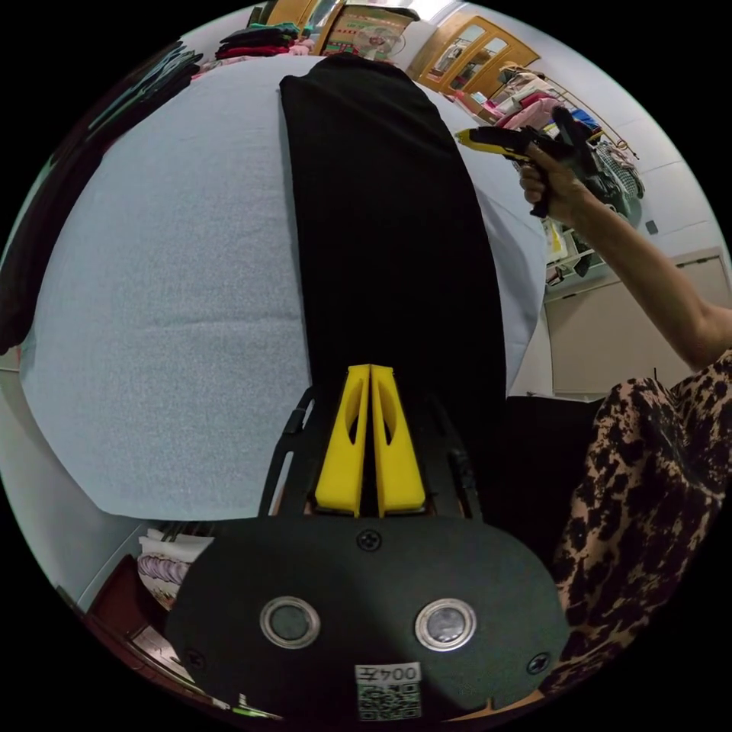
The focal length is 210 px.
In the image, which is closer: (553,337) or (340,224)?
(340,224)

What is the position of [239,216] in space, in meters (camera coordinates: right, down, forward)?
(-0.133, -0.162, 0.162)

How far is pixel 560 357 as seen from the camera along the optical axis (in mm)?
1547

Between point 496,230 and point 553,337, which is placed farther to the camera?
point 553,337

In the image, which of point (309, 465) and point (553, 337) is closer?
point (309, 465)

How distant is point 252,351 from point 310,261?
3.73 inches

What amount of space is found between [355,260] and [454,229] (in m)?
0.150

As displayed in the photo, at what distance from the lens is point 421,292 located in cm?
20.5

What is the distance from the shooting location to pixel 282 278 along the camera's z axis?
177mm

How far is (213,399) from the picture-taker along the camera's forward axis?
0.152 meters

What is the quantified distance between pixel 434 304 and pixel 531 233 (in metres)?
0.385

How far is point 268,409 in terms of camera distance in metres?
0.169

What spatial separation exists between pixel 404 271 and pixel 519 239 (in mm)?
310

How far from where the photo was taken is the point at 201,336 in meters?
0.151

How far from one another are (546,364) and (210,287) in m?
2.353

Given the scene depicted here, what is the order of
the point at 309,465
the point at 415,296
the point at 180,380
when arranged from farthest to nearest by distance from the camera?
the point at 415,296 > the point at 180,380 > the point at 309,465

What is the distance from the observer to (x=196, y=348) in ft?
0.489

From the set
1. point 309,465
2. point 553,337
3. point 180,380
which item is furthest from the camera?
point 553,337

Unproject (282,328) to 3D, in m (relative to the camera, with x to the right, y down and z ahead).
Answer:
(-0.075, -0.039, 0.176)

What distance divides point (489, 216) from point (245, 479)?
1.602ft

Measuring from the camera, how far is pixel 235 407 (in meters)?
0.159

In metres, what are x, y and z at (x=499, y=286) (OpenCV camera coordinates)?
(0.189, -0.126, 0.264)

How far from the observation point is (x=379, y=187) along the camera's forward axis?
0.634 feet
